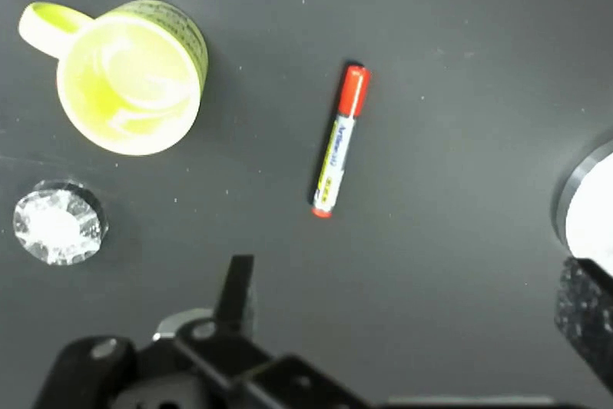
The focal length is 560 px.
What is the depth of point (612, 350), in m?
0.133
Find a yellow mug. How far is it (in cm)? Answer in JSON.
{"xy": [129, 52], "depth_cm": 42.2}
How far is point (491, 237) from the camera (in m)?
0.534
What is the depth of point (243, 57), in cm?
44.1
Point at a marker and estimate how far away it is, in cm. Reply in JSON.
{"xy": [358, 75], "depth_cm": 43.8}
